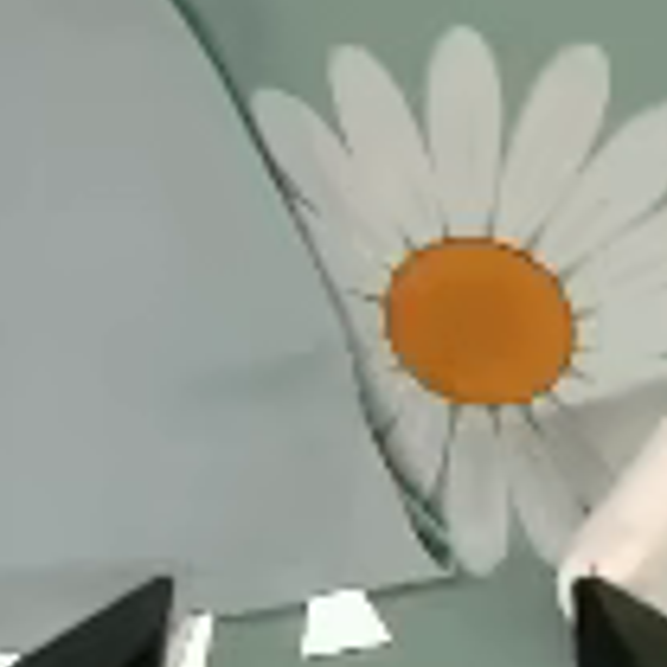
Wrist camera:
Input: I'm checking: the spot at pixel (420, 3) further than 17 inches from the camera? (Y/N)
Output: N.
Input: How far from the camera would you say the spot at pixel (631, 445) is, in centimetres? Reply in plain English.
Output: The range from the camera to the spot at pixel (631, 445) is 29.6 centimetres.
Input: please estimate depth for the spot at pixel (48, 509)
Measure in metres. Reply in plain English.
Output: From the lens, the spot at pixel (48, 509) is about 0.358 metres away.
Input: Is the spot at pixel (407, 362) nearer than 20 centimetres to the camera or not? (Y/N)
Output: N.
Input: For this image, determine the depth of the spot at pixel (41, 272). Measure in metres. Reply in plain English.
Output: The depth of the spot at pixel (41, 272) is 0.323 metres.
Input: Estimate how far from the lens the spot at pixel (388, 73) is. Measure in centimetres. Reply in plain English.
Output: The distance between the lens and the spot at pixel (388, 73) is 27.5 centimetres.
